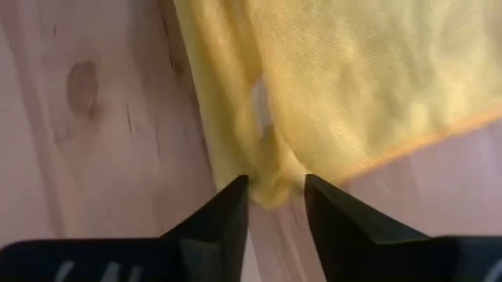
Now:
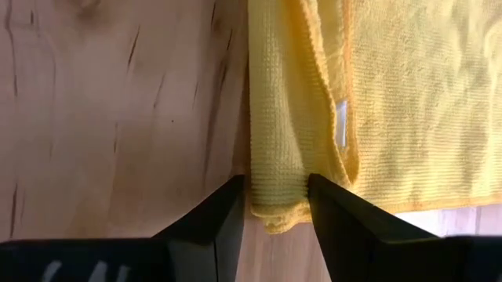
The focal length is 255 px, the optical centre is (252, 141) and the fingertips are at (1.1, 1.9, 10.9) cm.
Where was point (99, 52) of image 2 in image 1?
[109, 133]
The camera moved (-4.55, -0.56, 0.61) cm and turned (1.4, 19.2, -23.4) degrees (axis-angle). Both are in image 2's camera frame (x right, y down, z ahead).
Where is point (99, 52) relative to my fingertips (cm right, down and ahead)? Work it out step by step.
Match in image 1: (109, 133)
Lens distortion: small
Without the rotation = (109, 133) rotated by (-1.4, -19.2, 23.4) degrees = (-11, 44)
Disparity in x = -11 - 99 = -110 px
Pixels from centre = -11 - 252 = -263 px
Depth = (focal length * move right - pixels from centre * move ahead) / disparity = (255 * (-4.55) - (-263) * 0.61) / (-110) = (-1160.25 - (-160.43)) / (-110) = -999.82 / (-110) = 9.1 cm
Right of the camera = (x - centre x) * depth / focal length = (99 - 252) * 9.1 / 255 = -5.5 cm
Down from the camera = (y - centre y) * depth / focal length = (52 - 141) * 9.1 / 255 = -3.2 cm
Offset = (right, down, depth) - fingertips = (-5.5, -3.2, 9.1) - (1.1, 1.9, 10.9) = (-6.6, -5.1, -1.8) cm
Is that point where the fingertips would close? no
